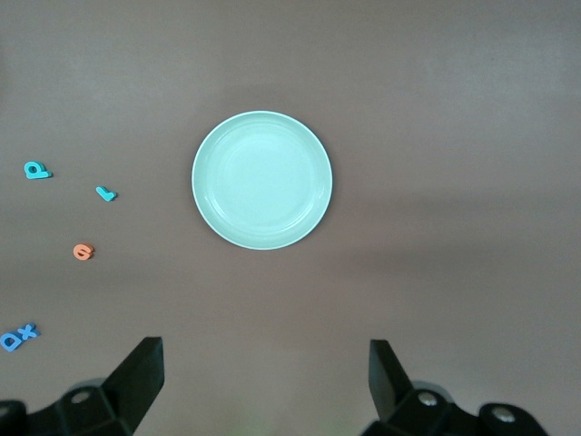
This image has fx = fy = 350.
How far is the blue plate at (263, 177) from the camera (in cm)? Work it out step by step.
Actual size ≈ 19.7 cm
Opposite edges: (192, 180), (331, 180)
Apparent size = 331 - 192 = 139 px
Distance = focal length × actual size / apparent size = 350 × 19.7 / 139 = 49.6 cm
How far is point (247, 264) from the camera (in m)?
0.55
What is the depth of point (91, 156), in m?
0.51
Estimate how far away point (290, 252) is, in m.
0.55
